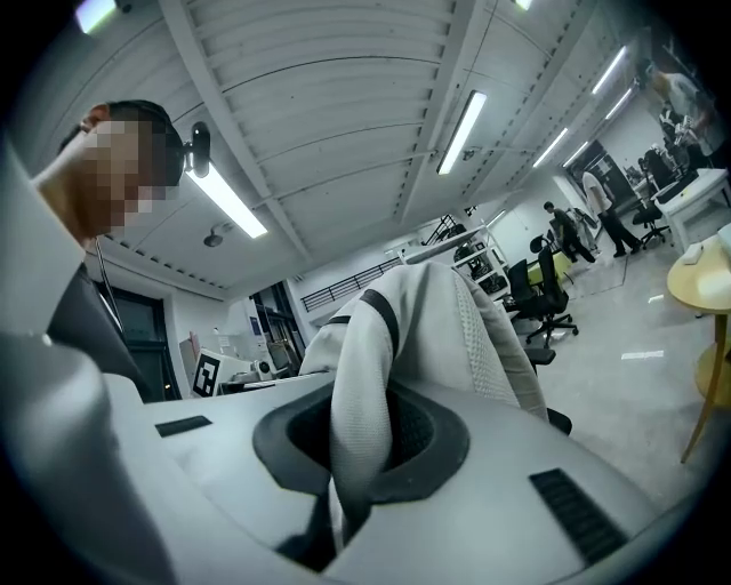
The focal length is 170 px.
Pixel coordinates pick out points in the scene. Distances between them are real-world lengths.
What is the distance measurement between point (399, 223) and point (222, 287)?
378.2 centimetres

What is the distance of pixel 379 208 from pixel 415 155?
126.0 centimetres

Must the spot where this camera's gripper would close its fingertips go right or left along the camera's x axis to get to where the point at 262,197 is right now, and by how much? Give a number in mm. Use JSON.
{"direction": "left", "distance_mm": 1051}

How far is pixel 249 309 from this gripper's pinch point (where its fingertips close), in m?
4.712

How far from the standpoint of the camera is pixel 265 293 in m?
4.638

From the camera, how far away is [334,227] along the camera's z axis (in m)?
2.948

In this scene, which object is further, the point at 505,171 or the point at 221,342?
the point at 505,171

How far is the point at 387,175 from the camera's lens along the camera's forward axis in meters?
2.262

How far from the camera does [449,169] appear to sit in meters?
2.031

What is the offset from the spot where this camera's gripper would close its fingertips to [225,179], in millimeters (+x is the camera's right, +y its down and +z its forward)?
(-1092, -884, 885)

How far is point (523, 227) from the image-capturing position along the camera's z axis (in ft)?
13.660

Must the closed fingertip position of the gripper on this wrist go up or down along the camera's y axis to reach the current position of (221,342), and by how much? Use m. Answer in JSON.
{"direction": "down", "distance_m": 0.720}

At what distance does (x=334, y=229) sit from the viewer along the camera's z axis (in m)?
2.985

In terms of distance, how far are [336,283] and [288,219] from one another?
3077 mm

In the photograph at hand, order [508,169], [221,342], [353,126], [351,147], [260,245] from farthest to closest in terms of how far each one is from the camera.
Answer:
1. [508,169]
2. [260,245]
3. [221,342]
4. [351,147]
5. [353,126]

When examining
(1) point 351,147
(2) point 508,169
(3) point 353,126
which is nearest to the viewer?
(3) point 353,126

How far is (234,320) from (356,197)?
3356 mm

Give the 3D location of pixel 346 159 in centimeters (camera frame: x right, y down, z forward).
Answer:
(-24.0, -149.3, 175.1)

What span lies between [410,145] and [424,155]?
231mm

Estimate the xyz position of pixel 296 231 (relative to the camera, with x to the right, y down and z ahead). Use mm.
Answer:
(-1118, -880, 2557)

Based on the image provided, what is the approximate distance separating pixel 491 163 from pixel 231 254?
5.006 m

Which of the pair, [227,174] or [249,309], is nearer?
[227,174]

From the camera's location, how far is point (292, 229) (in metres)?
2.234

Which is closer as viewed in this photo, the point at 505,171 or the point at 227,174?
the point at 227,174

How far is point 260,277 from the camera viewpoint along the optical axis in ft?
10.065

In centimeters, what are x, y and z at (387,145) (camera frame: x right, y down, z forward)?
(25.1, -172.4, 176.1)

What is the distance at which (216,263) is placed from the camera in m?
2.208
